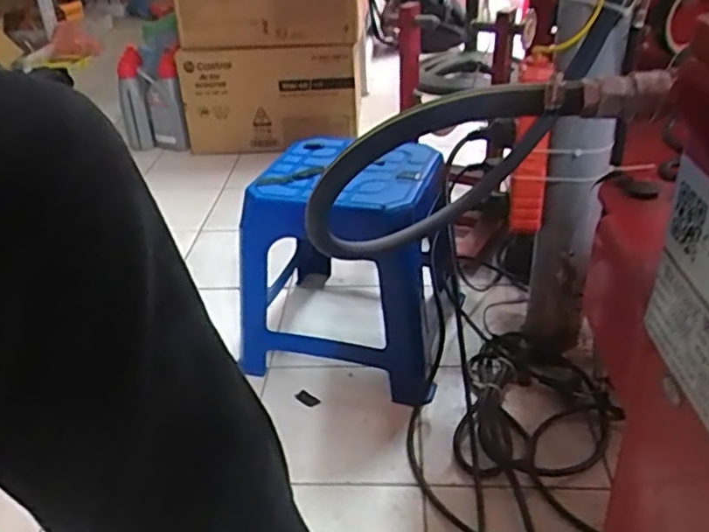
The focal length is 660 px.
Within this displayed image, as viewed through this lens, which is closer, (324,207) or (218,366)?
(218,366)

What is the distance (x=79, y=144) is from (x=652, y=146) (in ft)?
2.104

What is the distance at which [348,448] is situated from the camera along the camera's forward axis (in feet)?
2.562

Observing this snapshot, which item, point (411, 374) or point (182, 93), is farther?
point (182, 93)

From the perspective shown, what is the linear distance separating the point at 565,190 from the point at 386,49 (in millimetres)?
1913

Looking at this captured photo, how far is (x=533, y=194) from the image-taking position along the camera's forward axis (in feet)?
2.615

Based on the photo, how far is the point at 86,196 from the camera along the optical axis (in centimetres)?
30.0

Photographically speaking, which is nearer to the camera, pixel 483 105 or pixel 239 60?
pixel 483 105

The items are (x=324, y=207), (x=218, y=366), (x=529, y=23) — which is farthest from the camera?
(x=529, y=23)

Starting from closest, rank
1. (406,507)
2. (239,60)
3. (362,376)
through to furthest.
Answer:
1. (406,507)
2. (362,376)
3. (239,60)

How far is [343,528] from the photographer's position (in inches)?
26.29

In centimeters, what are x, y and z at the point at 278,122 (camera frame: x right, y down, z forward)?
(-19.1, -35.8, 164.5)

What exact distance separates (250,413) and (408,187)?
46.9 cm

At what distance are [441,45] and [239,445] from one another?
2.400 metres

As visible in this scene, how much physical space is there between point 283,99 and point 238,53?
151mm

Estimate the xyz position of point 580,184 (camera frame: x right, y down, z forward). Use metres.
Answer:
(0.262, -0.095, 0.768)

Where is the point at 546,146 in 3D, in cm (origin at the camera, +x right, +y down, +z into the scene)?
(22.5, -13.9, 77.2)

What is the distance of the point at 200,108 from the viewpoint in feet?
5.288

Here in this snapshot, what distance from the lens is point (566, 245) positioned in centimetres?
81.6

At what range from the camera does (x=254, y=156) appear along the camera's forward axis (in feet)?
5.417

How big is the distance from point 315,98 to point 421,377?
947 millimetres

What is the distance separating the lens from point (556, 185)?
0.782m

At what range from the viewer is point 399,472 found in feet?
2.422
